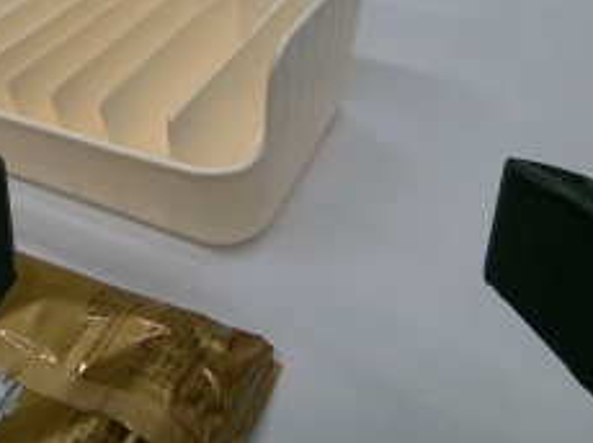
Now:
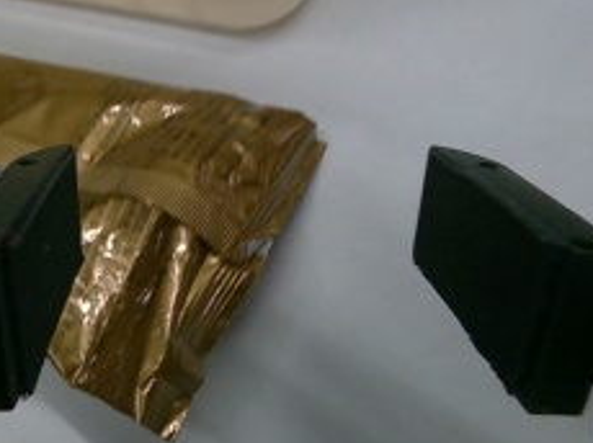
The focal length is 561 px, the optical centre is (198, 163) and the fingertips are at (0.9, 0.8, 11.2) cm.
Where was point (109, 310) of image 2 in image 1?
out of view
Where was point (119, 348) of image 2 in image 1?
out of view
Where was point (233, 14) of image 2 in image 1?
[207, 232]
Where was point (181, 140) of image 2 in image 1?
[159, 363]
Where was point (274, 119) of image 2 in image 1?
[238, 343]
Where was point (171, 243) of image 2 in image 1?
out of view
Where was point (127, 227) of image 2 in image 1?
out of view
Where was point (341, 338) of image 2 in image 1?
out of view
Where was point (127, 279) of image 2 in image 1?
out of view
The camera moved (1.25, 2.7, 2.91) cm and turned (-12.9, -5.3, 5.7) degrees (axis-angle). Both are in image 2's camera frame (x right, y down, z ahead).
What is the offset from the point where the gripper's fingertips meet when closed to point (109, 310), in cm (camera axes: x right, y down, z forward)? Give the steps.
Same point in image 1: out of view, so can't triangulate
Depth by eye ≈ 12.5 cm
Right of the camera = (x - centre x) * depth / focal length = (109 - 198) * 12.5 / 561 = -2.0 cm
Down from the camera = (y - centre y) * depth / focal length = (310 - 163) * 12.5 / 561 = 3.3 cm
From the fingertips = (right, down, depth) - fingertips = (-2.0, 3.3, 12.5) - (0.9, 0.8, 11.2) = (-2.9, 2.5, 1.3) cm
Would closing now pinch that exact spot? no
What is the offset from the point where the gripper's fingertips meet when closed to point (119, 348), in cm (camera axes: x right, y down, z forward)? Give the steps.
Same point in image 1: out of view, so can't triangulate
Depth by eye ≈ 12.5 cm
Right of the camera = (x - centre x) * depth / focal length = (119 - 198) * 12.5 / 561 = -1.8 cm
Down from the camera = (y - centre y) * depth / focal length = (348 - 163) * 12.5 / 561 = 4.1 cm
From the fingertips = (right, down, depth) - fingertips = (-1.8, 4.1, 12.5) - (0.9, 0.8, 11.2) = (-2.7, 3.3, 1.3) cm
Would closing now pinch that exact spot? no
